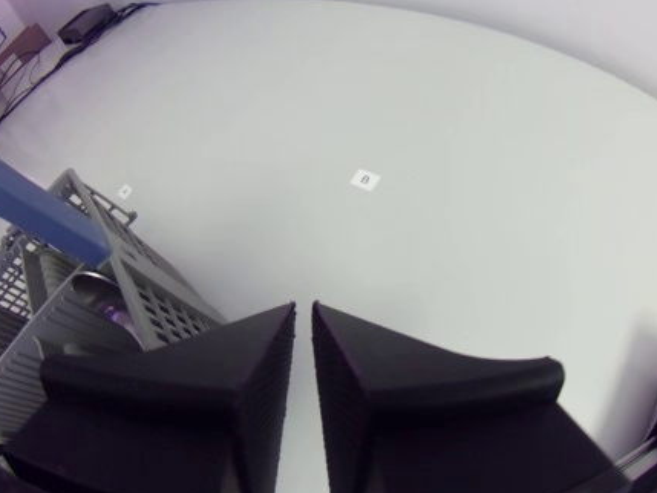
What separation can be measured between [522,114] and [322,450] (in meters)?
0.294

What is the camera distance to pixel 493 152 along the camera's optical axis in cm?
24.0

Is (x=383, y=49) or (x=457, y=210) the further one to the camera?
(x=383, y=49)

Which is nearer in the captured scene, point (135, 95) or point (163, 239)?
point (163, 239)

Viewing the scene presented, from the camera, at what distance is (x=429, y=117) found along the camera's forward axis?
267mm

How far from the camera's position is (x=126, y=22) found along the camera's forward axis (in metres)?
0.600

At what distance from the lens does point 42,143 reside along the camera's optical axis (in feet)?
1.375

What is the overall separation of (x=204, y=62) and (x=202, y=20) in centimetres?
16.1

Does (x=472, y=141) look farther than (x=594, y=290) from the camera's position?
Yes

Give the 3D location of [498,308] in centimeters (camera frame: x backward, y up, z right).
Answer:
(-19.2, -3.9, 10.3)

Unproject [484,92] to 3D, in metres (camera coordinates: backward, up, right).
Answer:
(-0.269, 0.135, 0.143)

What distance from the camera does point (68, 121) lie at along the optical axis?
0.421 m

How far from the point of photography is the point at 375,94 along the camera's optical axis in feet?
0.954

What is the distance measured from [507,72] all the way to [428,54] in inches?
3.30

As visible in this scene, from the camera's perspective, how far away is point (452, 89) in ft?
0.908

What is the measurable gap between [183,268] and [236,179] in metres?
0.085

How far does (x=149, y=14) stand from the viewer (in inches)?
22.69
